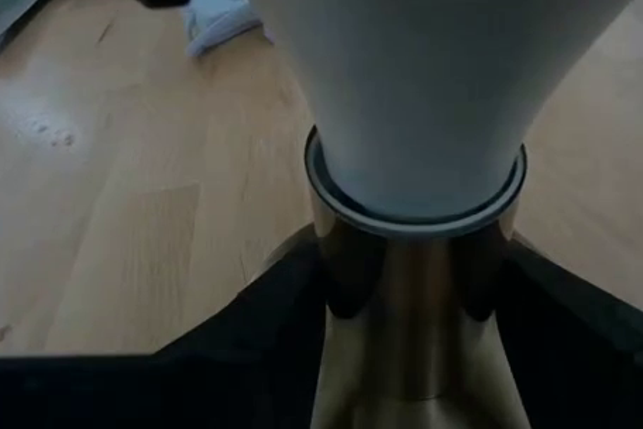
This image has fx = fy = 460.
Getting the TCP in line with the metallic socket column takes 0 centimeters to the right and 2 centimeters down.
